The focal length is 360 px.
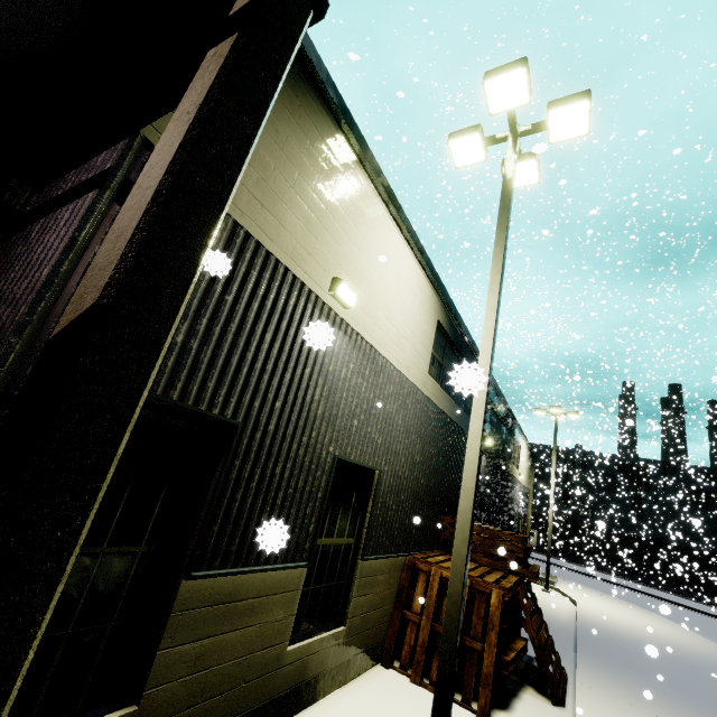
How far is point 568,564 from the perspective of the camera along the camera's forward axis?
3831cm

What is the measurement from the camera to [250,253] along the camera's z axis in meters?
3.99

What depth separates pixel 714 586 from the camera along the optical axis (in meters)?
44.7

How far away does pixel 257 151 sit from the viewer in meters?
4.03

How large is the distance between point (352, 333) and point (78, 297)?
4.69 meters

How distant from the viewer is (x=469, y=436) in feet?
16.3

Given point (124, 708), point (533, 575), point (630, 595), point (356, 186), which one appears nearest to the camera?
point (124, 708)

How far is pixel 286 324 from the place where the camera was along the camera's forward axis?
177 inches

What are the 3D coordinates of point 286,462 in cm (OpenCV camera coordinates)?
(-92, 132, 456)

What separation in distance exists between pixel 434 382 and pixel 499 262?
381cm

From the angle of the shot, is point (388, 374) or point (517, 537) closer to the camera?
point (388, 374)

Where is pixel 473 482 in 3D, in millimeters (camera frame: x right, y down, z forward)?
(1510, 1628, 4715)

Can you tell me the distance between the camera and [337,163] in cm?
532

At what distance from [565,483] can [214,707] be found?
210 ft

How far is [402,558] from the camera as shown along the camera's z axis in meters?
7.64

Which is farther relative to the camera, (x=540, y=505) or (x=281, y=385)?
(x=540, y=505)

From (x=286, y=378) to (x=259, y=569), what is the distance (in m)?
2.24

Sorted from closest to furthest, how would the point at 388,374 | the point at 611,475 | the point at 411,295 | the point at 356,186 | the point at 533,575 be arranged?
the point at 356,186 → the point at 388,374 → the point at 411,295 → the point at 533,575 → the point at 611,475

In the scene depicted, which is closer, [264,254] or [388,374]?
[264,254]

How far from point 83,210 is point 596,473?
222ft

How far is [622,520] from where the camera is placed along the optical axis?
51.3 metres

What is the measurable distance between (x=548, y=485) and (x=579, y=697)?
191ft

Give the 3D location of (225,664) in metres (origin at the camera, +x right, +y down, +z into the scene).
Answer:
(-1.43, 3.30, 3.86)
